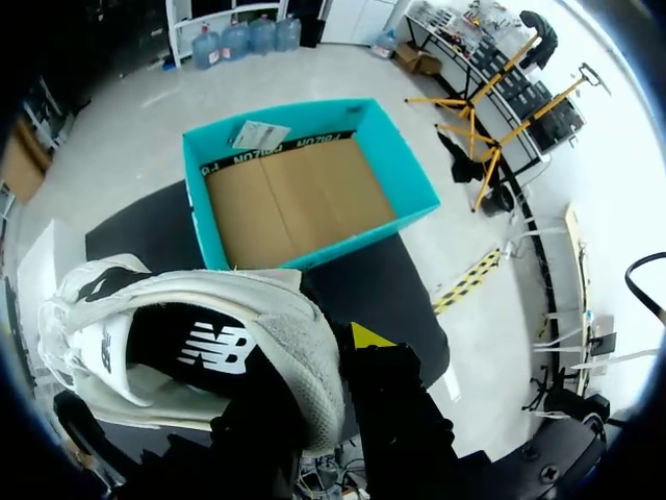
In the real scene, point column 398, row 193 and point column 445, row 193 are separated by 1450 mm, point to point.
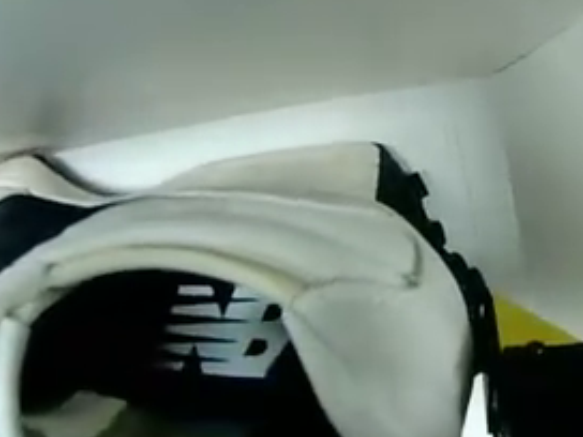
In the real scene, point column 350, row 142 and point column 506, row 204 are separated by 61 mm, point to point.
